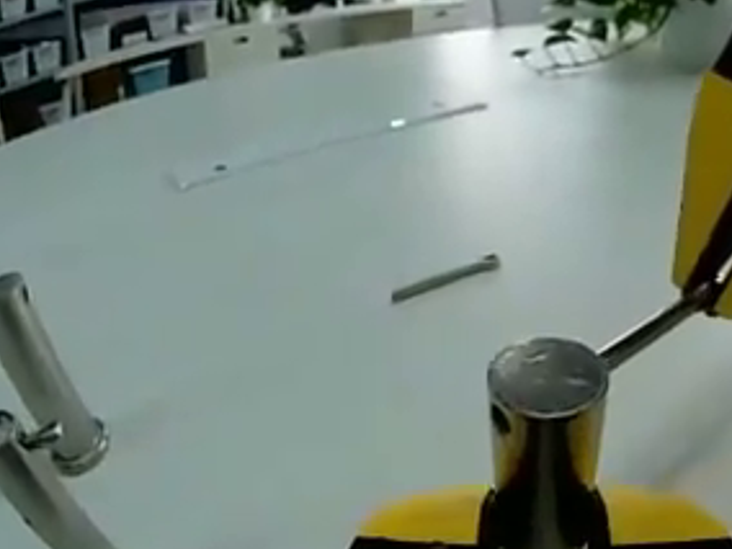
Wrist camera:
Relative to the camera, is the point at column 699, row 238 nearer than the point at column 153, row 423? Reply YES or NO.

YES

Depth estimate for the point at column 421, row 27, please. (Unit: cm)

Depth: 300.6 centimetres.

The point at column 447, row 16: less than 600 centimetres from camera? Reply YES or NO.

YES

